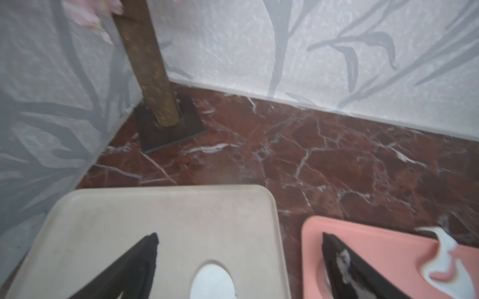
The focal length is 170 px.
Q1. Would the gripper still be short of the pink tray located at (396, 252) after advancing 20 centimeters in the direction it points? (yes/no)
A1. no

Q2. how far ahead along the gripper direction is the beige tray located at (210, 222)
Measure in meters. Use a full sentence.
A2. Along the tool axis, the beige tray located at (210, 222) sits beyond the tool tip by 0.145 meters.

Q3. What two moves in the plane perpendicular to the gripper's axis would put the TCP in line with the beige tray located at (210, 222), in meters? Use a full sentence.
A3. The sideways and vertical offset from the gripper's axis to the beige tray located at (210, 222) is 0.048 meters to the left and 0.152 meters down.

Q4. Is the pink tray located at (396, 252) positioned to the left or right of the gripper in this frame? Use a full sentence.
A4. To grasp the pink tray located at (396, 252), the jaws have to slide right.

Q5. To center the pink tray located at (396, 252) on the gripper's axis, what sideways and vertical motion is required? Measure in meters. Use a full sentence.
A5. The in-plane displacement from the gripper axis to the pink tray located at (396, 252) amounts to 0.272 meters to the right and 0.190 meters down.

